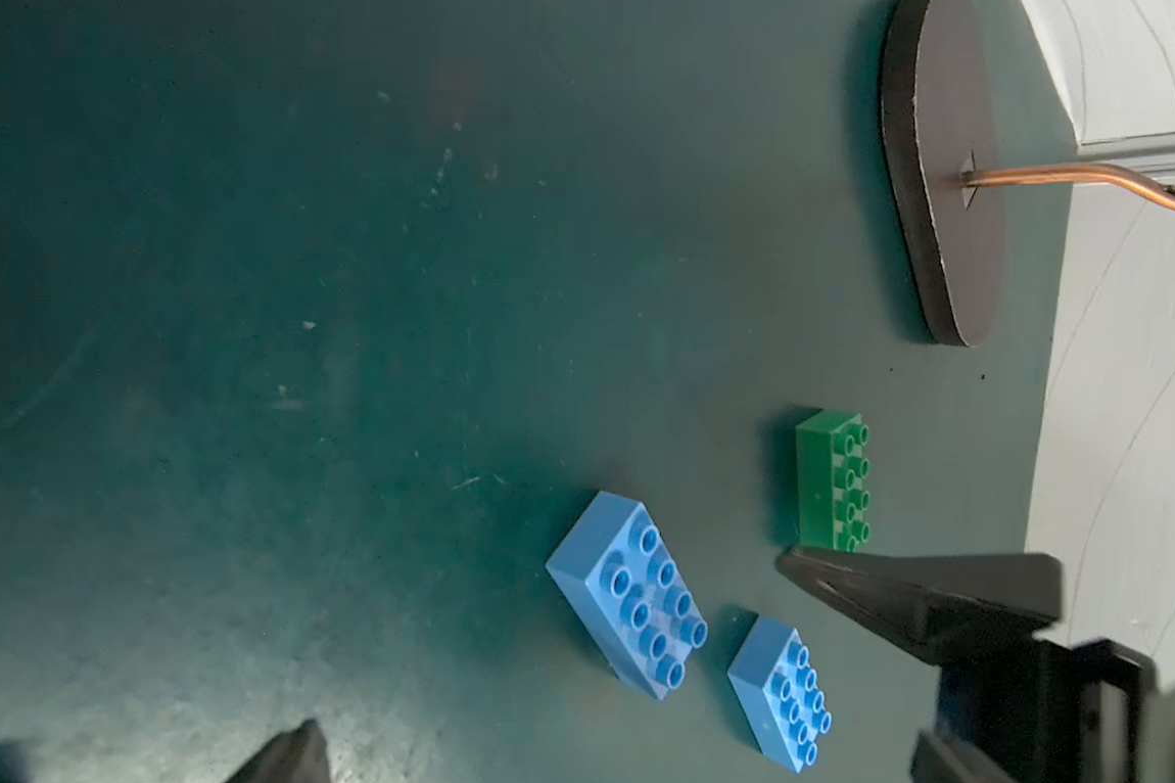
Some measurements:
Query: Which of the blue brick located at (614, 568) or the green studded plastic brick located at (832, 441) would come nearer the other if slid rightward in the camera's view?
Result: the blue brick
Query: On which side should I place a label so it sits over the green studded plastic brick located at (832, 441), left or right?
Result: right
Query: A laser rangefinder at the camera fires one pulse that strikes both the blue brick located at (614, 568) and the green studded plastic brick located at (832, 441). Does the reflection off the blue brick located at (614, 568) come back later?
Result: no
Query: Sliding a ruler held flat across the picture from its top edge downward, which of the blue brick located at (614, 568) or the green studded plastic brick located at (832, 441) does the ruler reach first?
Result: the green studded plastic brick
